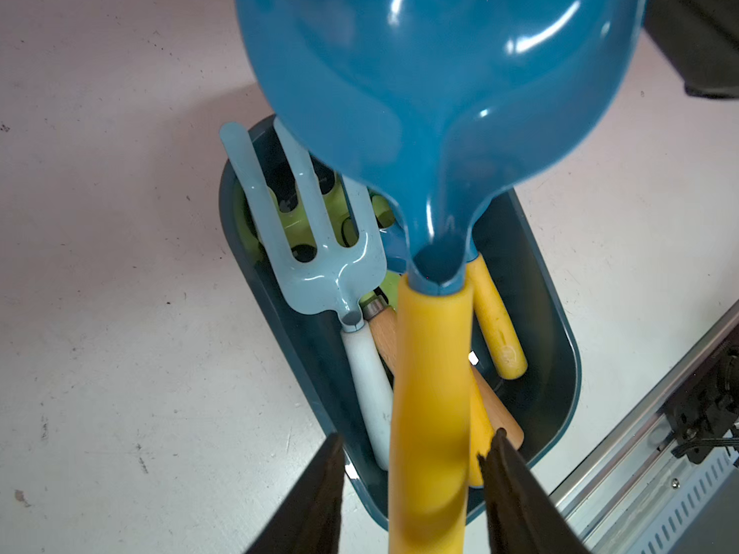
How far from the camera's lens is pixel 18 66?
0.706 feet

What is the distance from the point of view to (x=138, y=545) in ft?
0.733

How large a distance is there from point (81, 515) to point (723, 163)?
0.633 m

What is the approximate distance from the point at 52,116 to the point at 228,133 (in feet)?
0.432

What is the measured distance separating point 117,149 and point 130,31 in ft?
0.233

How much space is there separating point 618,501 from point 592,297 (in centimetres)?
18.3

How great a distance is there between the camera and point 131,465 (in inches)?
8.76

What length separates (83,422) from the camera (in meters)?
0.218

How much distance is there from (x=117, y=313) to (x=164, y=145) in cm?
10.0

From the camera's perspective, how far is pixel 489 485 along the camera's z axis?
0.084m

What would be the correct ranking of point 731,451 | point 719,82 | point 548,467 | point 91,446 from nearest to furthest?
point 719,82 → point 91,446 → point 548,467 → point 731,451

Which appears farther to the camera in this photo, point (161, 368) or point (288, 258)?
point (161, 368)

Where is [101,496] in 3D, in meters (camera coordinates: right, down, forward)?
(-0.152, 0.118, 0.220)

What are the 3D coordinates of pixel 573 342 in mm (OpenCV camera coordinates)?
(141, 42, 216)

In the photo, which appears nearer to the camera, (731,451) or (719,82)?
(719,82)

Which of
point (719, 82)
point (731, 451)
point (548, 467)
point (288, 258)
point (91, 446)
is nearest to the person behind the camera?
point (719, 82)

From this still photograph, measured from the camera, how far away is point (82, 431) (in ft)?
0.716

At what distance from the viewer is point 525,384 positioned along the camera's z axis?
0.258 meters

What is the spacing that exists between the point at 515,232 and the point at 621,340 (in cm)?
18.8

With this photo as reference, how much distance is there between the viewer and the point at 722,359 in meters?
0.306

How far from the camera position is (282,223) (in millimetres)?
196

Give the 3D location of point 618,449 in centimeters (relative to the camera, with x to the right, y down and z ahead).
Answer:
(23.9, 15.5, 29.7)

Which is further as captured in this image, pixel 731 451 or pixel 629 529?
pixel 731 451
